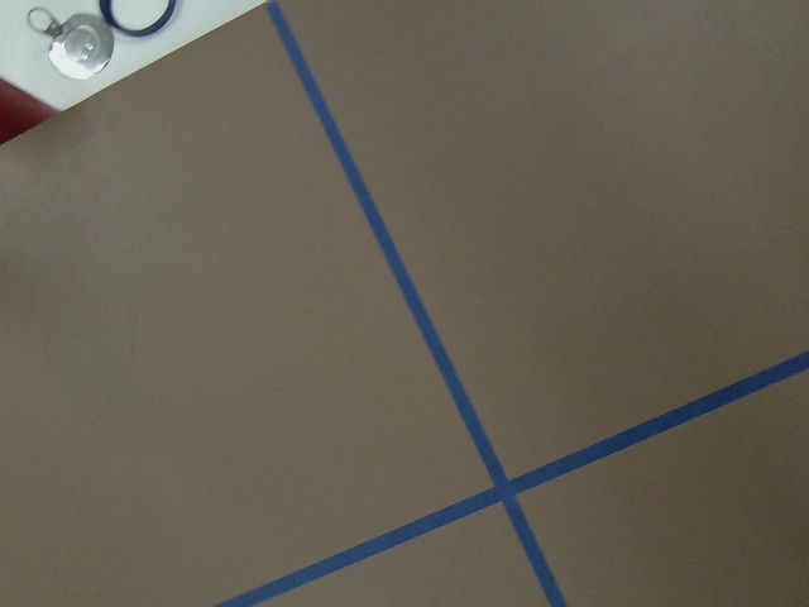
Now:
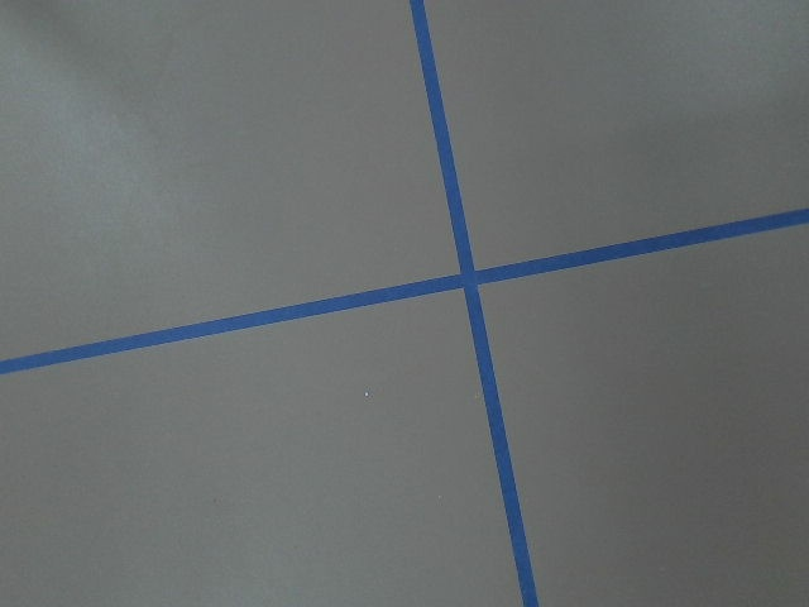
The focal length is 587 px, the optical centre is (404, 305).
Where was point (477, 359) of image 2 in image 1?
[535, 577]
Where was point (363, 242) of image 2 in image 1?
[384, 473]
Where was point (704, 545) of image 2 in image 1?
out of view
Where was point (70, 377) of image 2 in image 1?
out of view
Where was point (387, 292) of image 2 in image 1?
[423, 524]
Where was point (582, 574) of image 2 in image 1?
out of view
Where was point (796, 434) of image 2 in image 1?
out of view
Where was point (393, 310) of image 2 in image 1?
[434, 541]
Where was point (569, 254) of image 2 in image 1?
[602, 442]
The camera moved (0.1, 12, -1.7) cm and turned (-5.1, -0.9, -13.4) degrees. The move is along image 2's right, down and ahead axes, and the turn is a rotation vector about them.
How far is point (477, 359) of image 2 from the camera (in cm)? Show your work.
Same point in image 1: (535, 577)
Lens distortion: small
Corrected for the turn = (535, 577) rotated by (5.1, 0.9, 13.4) degrees = (481, 540)
Shift in y = 540 − 359 = 181 px
Pixels from centre = 540 − 305 = 235 px
Depth = (focal length × move down − pixels from centre × move ahead) ÷ shift = (587 × 12 − 235 × (-1.7)) ÷ 181 = (7044 − (-399.5)) ÷ 181 = 7443.5 ÷ 181 = 41.1 cm
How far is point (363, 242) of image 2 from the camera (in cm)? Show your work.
Same point in image 1: (384, 473)
Lens distortion: small
Corrected for the turn = (384, 473) rotated by (5.1, 0.9, 13.4) degrees = (362, 410)
Shift in y = 410 − 242 = 168 px
Pixels from centre = 410 − 305 = 105 px
Depth = (focal length × move down − pixels from centre × move ahead) ÷ shift = (587 × 12 − 105 × (-1.7)) ÷ 168 = (7044 − (-178.5)) ÷ 168 = 7222.5 ÷ 168 = 43.0 cm
